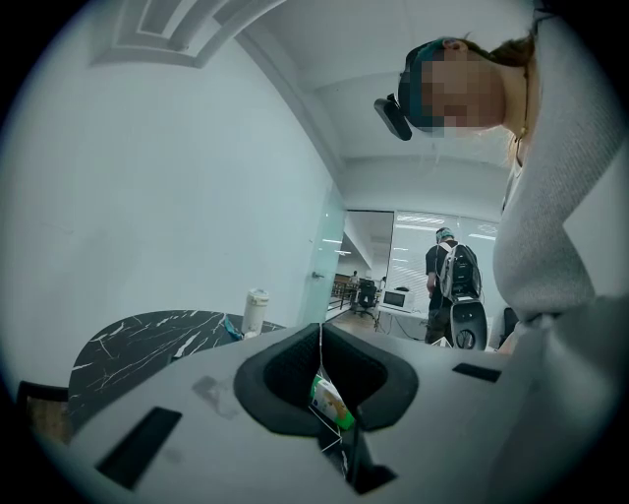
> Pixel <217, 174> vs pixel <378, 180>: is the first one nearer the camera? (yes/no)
yes
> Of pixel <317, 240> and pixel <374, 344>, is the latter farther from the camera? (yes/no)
no
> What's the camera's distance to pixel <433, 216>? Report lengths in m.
2.02m
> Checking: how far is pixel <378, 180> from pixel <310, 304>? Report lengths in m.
2.46m
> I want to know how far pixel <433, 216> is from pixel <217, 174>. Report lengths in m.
2.80m
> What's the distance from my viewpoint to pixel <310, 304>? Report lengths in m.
1.95m
